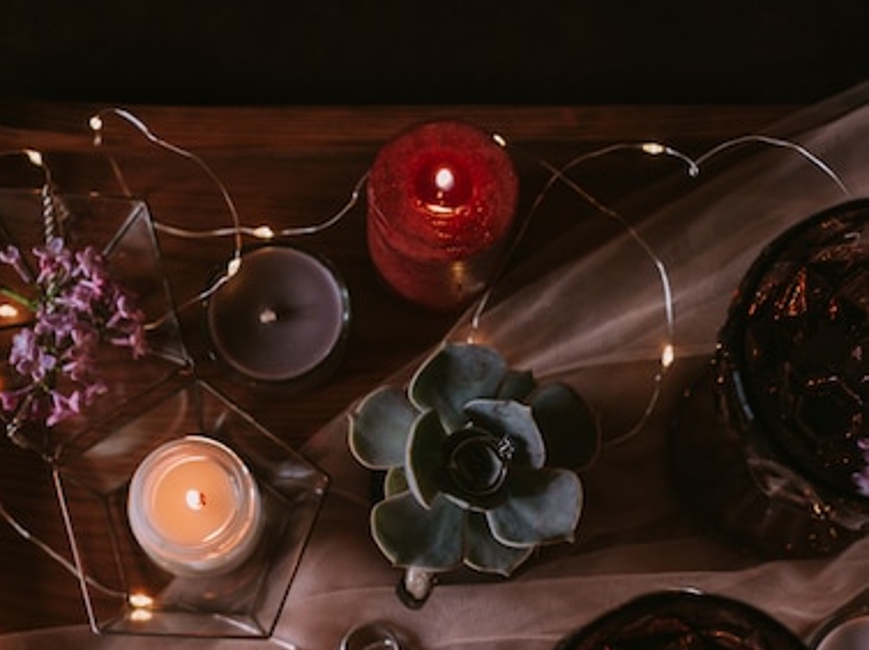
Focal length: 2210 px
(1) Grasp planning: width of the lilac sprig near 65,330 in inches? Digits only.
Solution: 1.7
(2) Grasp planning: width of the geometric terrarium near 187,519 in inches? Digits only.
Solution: 2.9
